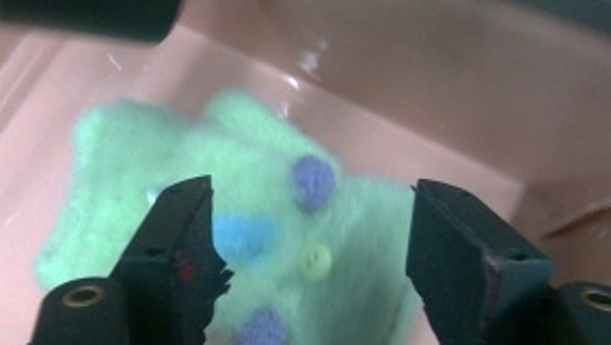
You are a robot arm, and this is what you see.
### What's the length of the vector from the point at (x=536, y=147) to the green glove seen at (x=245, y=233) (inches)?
4 inches

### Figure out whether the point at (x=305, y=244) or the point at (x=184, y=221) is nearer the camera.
the point at (x=184, y=221)

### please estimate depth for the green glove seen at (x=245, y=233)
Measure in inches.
5 inches

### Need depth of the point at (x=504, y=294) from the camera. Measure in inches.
3 inches

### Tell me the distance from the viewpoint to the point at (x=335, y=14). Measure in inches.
6 inches

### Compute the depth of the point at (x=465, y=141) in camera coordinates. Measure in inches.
7 inches

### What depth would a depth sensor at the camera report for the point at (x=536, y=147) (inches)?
6 inches

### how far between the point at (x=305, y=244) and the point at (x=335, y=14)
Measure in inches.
3 inches

